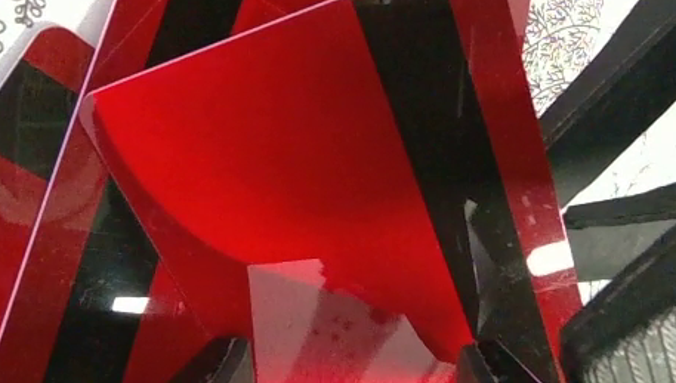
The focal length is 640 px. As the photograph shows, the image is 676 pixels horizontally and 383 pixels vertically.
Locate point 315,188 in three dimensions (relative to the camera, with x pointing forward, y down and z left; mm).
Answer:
(82, -1, 3)

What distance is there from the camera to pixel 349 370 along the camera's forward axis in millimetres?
96

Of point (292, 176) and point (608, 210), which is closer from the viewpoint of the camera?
point (292, 176)

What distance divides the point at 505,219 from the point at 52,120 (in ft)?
0.191

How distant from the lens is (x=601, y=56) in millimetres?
94

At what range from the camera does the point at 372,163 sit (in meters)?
0.080

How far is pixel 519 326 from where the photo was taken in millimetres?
90

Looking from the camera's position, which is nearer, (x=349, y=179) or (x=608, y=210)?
(x=349, y=179)

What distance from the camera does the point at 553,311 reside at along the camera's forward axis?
0.089 metres

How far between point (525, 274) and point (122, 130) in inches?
2.21

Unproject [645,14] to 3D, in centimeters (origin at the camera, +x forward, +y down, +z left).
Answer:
(9.3, -2.7, -4.6)

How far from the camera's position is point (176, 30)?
0.282 feet

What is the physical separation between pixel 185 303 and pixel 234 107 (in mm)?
31

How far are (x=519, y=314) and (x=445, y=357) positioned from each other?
0.013 metres

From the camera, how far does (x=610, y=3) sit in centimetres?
17.7

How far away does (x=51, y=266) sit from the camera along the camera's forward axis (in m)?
0.080

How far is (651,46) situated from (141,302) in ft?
0.260

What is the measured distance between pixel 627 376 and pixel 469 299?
1.01 inches

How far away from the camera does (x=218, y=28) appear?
0.090m

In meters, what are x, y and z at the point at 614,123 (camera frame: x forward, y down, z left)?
(0.091, -0.010, -0.040)
